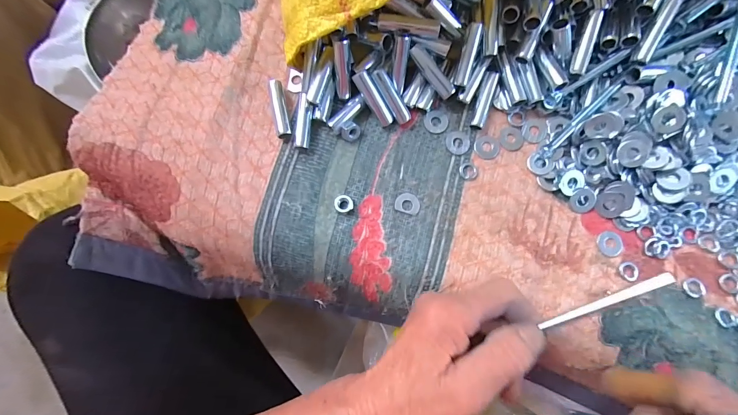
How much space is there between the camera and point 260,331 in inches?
28.19

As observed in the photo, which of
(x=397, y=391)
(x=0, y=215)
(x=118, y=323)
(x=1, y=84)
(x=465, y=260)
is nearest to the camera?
(x=397, y=391)

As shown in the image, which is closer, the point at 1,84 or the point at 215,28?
the point at 215,28

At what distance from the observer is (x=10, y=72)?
19.88 inches

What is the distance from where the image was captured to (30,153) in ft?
2.08

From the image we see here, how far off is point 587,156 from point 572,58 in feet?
0.24

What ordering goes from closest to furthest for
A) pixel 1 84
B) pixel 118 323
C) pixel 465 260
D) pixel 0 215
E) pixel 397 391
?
pixel 397 391, pixel 465 260, pixel 118 323, pixel 0 215, pixel 1 84

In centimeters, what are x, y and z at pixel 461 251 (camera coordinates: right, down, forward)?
(6.6, 3.1, 24.1)

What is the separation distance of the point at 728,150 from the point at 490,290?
20.8cm

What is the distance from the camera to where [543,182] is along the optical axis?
252mm

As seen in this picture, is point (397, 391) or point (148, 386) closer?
point (397, 391)

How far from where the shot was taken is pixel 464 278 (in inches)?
9.37

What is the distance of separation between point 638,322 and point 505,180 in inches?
5.13

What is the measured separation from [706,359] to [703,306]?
0.116ft

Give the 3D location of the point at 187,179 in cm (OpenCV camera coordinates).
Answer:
(-13.3, -2.0, 24.6)

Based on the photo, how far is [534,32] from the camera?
233 millimetres

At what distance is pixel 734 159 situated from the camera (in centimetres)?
23.7

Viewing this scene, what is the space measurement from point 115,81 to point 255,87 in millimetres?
116

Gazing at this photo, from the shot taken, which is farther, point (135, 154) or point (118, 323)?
point (118, 323)

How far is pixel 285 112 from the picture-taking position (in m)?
0.25

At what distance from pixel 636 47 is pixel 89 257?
15.86 inches

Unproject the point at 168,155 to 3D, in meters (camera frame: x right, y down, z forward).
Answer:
(-0.148, -0.038, 0.249)

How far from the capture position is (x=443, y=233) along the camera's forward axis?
0.805 feet
